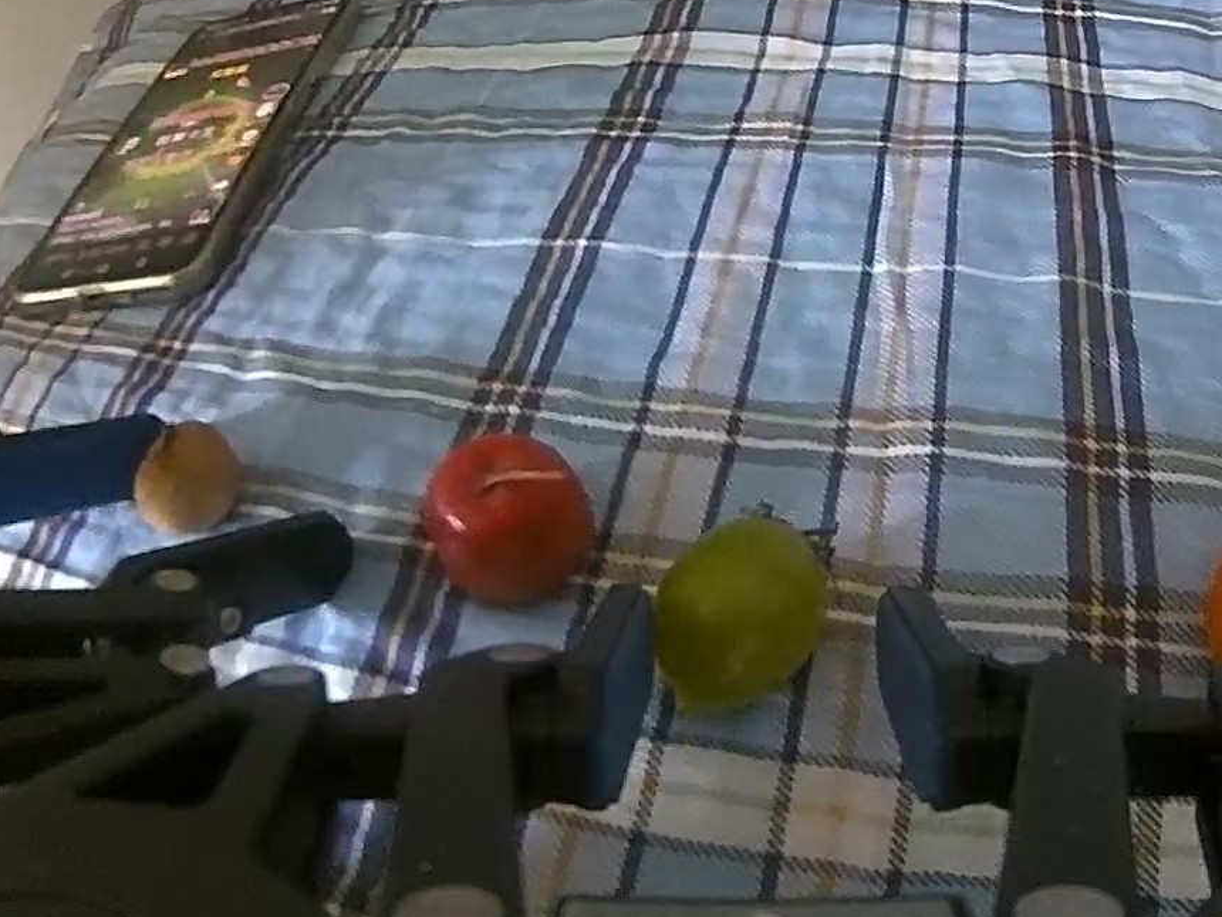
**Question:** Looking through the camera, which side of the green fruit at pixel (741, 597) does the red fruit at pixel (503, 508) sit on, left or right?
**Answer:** Left

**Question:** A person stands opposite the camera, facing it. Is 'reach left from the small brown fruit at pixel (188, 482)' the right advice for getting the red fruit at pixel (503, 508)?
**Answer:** Yes

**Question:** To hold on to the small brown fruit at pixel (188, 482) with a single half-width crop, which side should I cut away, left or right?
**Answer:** Right

